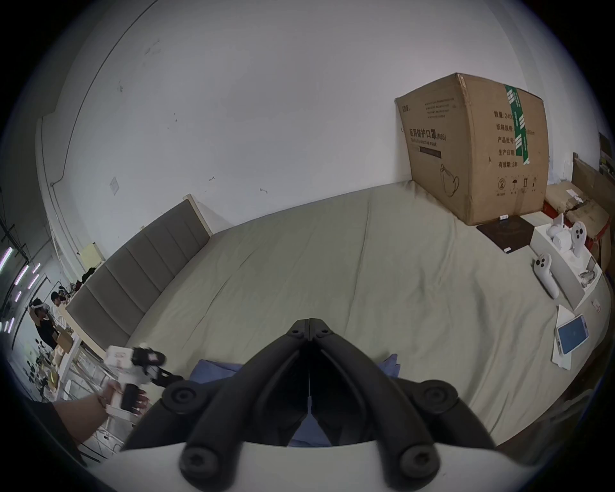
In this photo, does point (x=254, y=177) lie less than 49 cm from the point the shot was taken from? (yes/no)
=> no
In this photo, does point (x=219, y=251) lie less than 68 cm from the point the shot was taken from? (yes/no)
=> no
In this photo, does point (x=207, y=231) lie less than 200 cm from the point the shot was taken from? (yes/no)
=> yes
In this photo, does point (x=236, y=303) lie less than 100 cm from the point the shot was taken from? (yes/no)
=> yes
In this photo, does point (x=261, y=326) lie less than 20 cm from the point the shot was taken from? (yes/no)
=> no
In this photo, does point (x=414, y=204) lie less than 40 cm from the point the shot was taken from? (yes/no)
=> no
